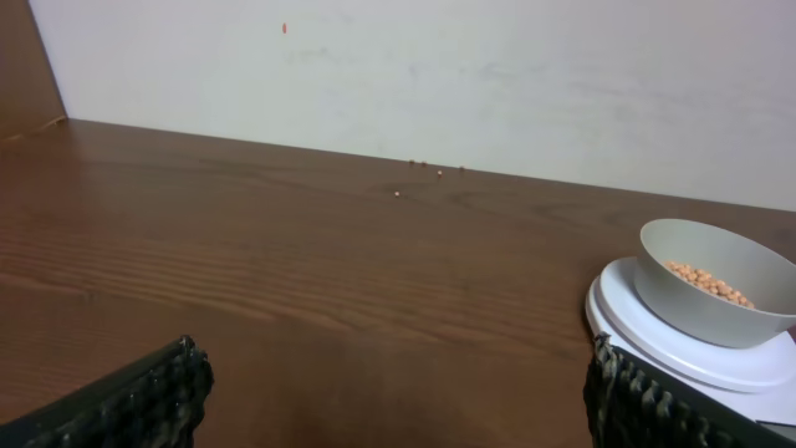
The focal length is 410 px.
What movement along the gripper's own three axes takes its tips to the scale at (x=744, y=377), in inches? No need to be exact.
right by 9 inches; down by 6 inches; forward by 5 inches
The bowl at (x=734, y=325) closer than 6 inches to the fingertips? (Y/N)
N
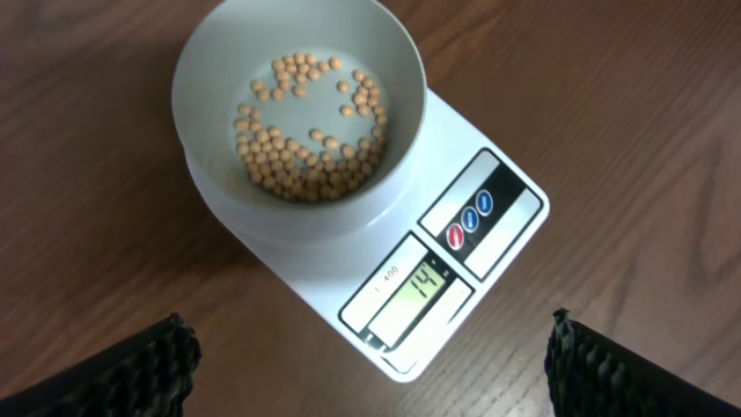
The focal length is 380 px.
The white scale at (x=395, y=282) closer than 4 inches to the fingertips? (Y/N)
N
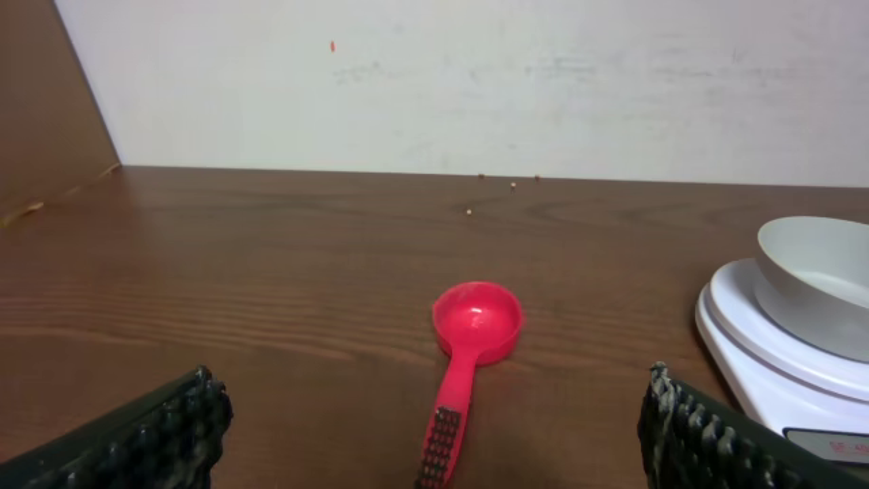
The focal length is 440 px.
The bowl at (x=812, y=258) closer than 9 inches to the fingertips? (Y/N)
N
